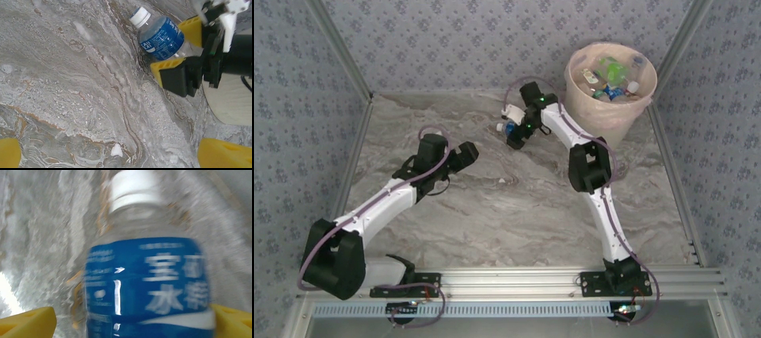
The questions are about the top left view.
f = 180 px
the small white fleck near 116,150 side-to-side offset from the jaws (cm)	right 1.2
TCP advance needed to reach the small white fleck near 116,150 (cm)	12.2
